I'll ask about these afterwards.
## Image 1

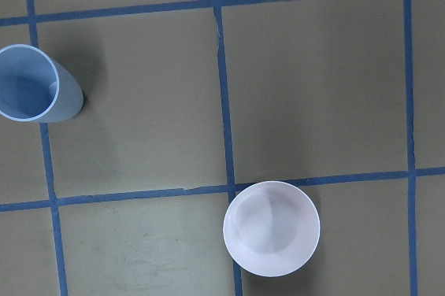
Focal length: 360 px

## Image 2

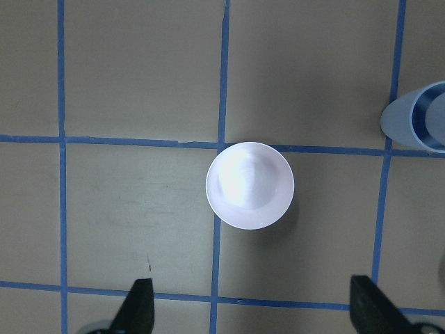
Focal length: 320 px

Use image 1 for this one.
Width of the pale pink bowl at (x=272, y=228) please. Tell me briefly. It's about 0.121 m across.
